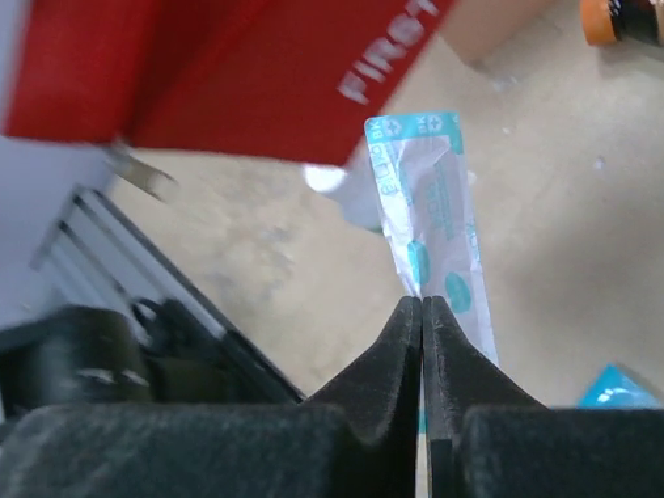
[request] Measure how far the spot at pixel (x=392, y=93) and the teal-white sachet at (x=434, y=209) are from each other. [cm]
[reply] 8.0 centimetres
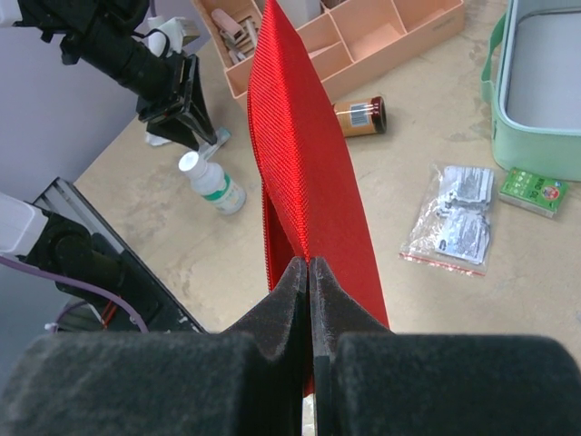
[request] Measure how far the spot at pixel (x=101, y=316) and the small green box at (x=535, y=191) are from each other. [cm]
[reply] 55.0 centimetres
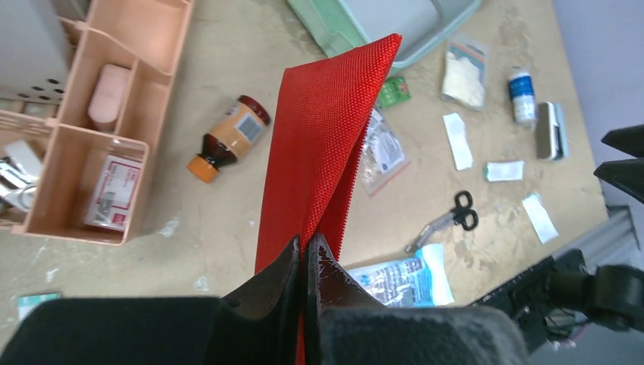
[request] Measure how far the red pouch at (x=326, y=137) and the spot at pixel (x=102, y=102) are from each other. [cm]
[reply] 25.5 centimetres
